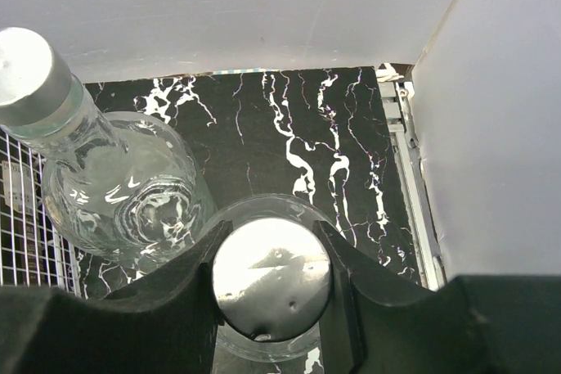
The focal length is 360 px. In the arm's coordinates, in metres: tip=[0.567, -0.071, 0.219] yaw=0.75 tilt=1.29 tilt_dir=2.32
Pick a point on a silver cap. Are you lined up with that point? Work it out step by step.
Silver cap: at (11, 74)
Spot straight below the gripper: (269, 286)
Offset right in the image ≈ -0.088 m
Offset up in the image ≈ 0.038 m
Image right, in the arm's axes = (cos(yaw), sin(yaw)) = (cos(0.75), sin(0.75)) = (0.732, 0.682)
Image up, in the arm's axes = (-sin(yaw), cos(yaw)) = (-0.682, 0.732)
Move = offset right · image right + offset up · image up = -0.088 · (0.732, 0.682) + 0.038 · (-0.682, 0.732) = (-0.090, -0.032) m
Target = tip + move = (0.567, -0.071) + (-0.090, -0.032) = (0.477, -0.103) m
Distance to move = √((-0.090)² + (-0.032)²) = 0.096 m
Lined up (within 0.02 m)? 0.096 ≥ 0.02, so no
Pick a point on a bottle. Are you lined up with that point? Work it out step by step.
Bottle: at (128, 204)
Spot straight below the gripper: (269, 286)
Offset right in the image ≈ -0.079 m
Offset up in the image ≈ 0.026 m
Image right, in the arm's axes = (cos(yaw), sin(yaw)) = (cos(0.75), sin(0.75)) = (0.732, 0.682)
Image up, in the arm's axes = (-sin(yaw), cos(yaw)) = (-0.682, 0.732)
Move = offset right · image right + offset up · image up = -0.079 · (0.732, 0.682) + 0.026 · (-0.682, 0.732) = (-0.076, -0.035) m
Target = tip + move = (0.567, -0.071) + (-0.076, -0.035) = (0.491, -0.106) m
Distance to move = √((-0.076)² + (-0.035)²) = 0.084 m
Lined up (within 0.02 m)? 0.084 ≥ 0.02, so no
